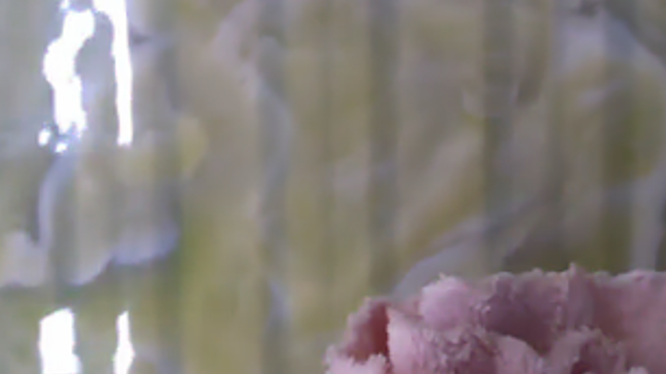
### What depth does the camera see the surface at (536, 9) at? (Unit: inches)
Estimated at 12.5 in.

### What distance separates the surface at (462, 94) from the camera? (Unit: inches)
12.8 in.

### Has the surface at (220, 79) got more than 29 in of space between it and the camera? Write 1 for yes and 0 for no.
0

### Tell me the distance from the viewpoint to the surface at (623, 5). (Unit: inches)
About 12.2 in.

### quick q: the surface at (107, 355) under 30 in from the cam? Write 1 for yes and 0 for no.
1

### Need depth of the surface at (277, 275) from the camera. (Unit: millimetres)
348 mm or so.

